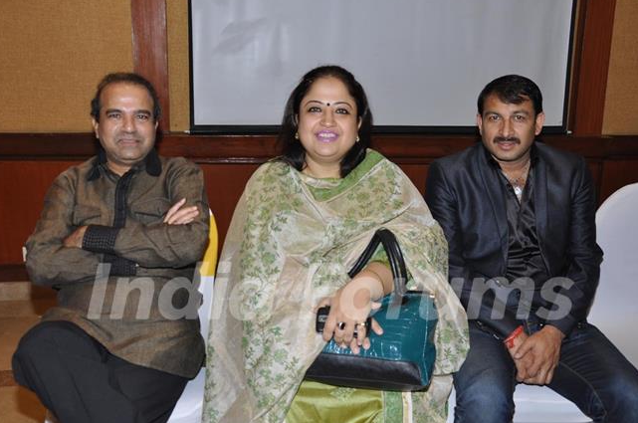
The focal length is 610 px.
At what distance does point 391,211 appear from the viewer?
1.83 m

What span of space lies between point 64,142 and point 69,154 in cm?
7

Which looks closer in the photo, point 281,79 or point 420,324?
point 420,324

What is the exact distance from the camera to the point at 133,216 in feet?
6.17

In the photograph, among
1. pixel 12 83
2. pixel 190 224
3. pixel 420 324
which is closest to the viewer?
pixel 420 324

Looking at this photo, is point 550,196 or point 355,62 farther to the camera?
point 355,62

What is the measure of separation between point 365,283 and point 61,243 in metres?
0.89

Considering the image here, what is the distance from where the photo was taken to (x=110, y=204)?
1.88 meters

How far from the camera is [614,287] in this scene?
2.14 m

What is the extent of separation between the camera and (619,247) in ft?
6.94

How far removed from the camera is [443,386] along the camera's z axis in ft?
5.68

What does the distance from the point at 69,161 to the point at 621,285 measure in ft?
9.01

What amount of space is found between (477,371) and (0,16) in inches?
116

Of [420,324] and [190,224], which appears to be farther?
[190,224]

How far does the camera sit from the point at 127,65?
10.8 ft

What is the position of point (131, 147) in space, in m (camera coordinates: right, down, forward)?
(-0.57, -0.19, 1.86)

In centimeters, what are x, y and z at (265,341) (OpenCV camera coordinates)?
(-15, 36, 166)

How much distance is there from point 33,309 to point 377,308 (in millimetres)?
2571

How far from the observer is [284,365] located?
5.21 feet

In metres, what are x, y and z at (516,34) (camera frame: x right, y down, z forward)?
(1.13, -1.02, 3.47)

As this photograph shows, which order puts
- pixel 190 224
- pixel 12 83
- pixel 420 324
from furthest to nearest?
pixel 12 83
pixel 190 224
pixel 420 324

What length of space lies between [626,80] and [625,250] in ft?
6.16

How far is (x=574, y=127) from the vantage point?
3.58 metres
